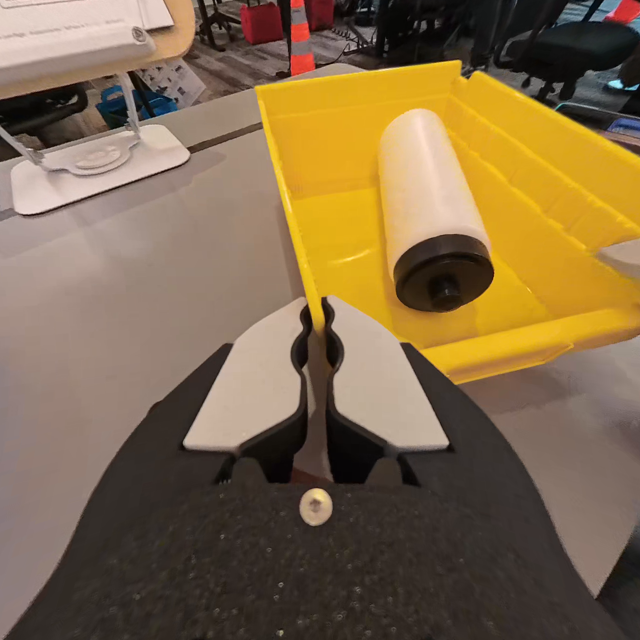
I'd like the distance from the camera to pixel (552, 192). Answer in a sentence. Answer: The distance from the camera to pixel (552, 192) comes out to 201 millimetres.
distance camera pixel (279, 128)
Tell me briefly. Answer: Looking through the camera, pixel (279, 128) is about 272 millimetres away.
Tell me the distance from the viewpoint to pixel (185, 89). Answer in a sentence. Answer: The distance from the camera to pixel (185, 89) comes out to 1792 millimetres.
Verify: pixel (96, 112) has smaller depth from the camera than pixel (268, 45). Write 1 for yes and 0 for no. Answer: 1
